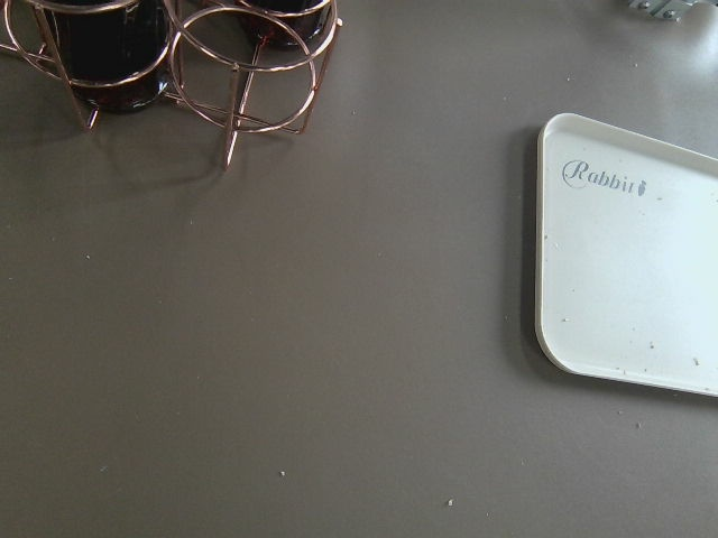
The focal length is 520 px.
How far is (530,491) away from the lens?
360 millimetres

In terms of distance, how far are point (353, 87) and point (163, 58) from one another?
0.487 ft

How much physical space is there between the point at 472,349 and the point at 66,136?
30.6 cm

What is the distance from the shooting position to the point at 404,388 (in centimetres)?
35.3

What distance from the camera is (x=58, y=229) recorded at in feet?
1.04

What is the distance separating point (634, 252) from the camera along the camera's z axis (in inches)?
17.32

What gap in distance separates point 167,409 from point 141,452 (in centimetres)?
2.7

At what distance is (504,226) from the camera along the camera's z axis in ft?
1.34

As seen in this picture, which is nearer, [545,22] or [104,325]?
[104,325]

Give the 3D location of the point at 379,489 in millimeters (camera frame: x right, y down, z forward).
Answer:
(13, 138, 331)

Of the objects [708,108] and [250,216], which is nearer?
[250,216]

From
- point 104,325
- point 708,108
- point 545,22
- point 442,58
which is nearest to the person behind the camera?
point 104,325

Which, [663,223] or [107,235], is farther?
[663,223]

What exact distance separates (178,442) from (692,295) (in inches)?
16.69

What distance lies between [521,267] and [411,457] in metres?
0.17

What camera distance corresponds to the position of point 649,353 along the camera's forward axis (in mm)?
417

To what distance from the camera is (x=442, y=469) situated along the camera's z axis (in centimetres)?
34.6

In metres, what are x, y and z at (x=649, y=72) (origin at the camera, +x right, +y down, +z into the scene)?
(0.281, -0.194, 0.505)

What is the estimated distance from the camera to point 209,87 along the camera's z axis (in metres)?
0.37

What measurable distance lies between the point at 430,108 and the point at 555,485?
0.978 ft

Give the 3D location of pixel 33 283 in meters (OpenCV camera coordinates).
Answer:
(-0.191, 0.006, 0.304)

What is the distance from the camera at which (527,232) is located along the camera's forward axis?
0.41 meters

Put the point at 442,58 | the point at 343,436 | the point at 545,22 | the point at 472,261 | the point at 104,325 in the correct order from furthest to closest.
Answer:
the point at 545,22, the point at 442,58, the point at 472,261, the point at 343,436, the point at 104,325
